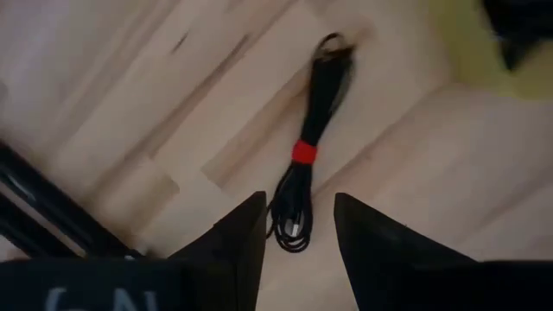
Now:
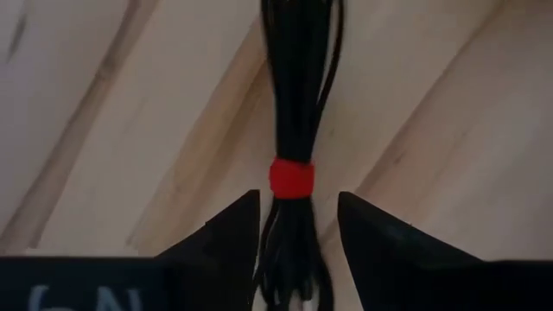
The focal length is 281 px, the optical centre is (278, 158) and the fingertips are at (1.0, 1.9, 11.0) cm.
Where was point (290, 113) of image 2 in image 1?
[311, 119]
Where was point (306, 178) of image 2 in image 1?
[312, 154]
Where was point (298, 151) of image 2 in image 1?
[311, 139]
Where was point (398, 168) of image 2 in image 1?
[369, 162]
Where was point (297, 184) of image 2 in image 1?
[306, 156]
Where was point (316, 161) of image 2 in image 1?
[320, 146]
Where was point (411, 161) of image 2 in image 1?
[376, 161]
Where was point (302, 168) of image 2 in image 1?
[311, 148]
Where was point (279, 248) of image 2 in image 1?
[288, 191]
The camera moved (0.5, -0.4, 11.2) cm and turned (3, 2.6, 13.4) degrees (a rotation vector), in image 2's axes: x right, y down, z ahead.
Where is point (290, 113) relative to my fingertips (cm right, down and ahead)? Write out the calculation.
Same point in image 1: (311, 119)
Lens distortion: small
With the camera's turn undone = (311, 119) rotated by (-3, -2.6, -13.4) degrees = (290, 129)
Disparity in y = 129 − 113 = 16 px
Pixels from centre = 129 − 158 = -29 px
Depth = (focal length × move down − pixels from centre × move ahead) ÷ disparity = (281 × (-0.4) − (-29) × 11.2) ÷ 16 = (-112.4 − (-324.8)) ÷ 16 = 212.4 ÷ 16 = 13.3 cm
Right of the camera = (x − centre x) × depth ÷ focal length = (290 − 278) × 13.3 ÷ 281 = 0.6 cm
Down from the camera = (y − centre y) × depth ÷ focal length = (113 − 158) × 13.3 ÷ 281 = -2.1 cm
Offset = (right, down, depth) − fingertips = (0.6, -2.1, 13.3) − (1.0, 1.9, 11.0) = (-0.4, -4.0, 2.3) cm
If I closed now, would that point be between the fingertips? no
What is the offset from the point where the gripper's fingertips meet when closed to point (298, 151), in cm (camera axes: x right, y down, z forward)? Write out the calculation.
Same point in image 1: (311, 139)
Lens distortion: small
With the camera's turn undone = (311, 139) rotated by (-3, -2.6, -13.4) degrees = (295, 148)
Disparity in x = 295 − 298 = -3 px, too small to triangulate
Depth by eye ≈ 13.1 cm
Right of the camera = (x − centre x) × depth ÷ focal length = (298 − 278) × 13.1 ÷ 281 = 0.9 cm
Down from the camera = (y − centre y) × depth ÷ focal length = (151 − 158) × 13.1 ÷ 281 = -0.3 cm
Offset = (right, down, depth) − fingertips = (0.9, -0.3, 13.1) − (1.0, 1.9, 11.0) = (-0.1, -2.2, 2.1) cm
If I closed now, would that point be between the fingertips? no
